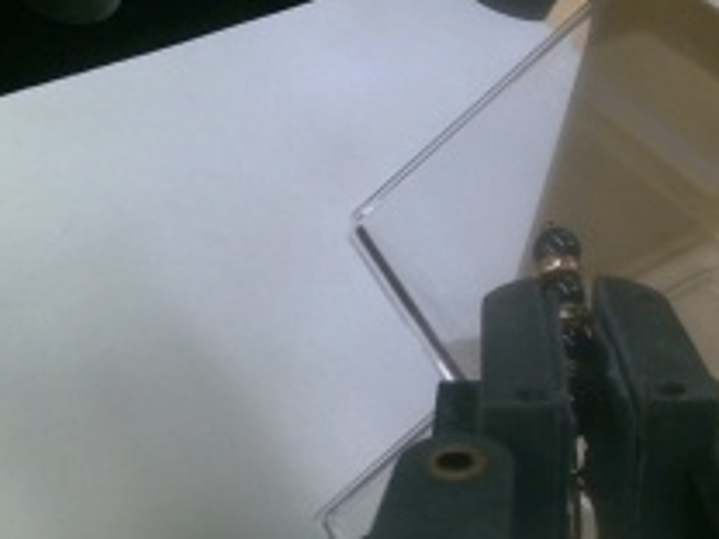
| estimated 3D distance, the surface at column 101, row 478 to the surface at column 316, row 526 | 107 millimeters |
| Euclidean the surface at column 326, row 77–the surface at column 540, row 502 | 528 millimeters |
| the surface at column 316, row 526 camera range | 341 millimeters |
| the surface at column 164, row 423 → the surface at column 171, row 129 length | 238 millimeters |
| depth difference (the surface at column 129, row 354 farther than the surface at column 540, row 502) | 348 millimeters |
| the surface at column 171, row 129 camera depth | 553 millimeters |
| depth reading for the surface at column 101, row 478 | 376 millimeters |
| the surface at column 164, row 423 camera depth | 391 millimeters |
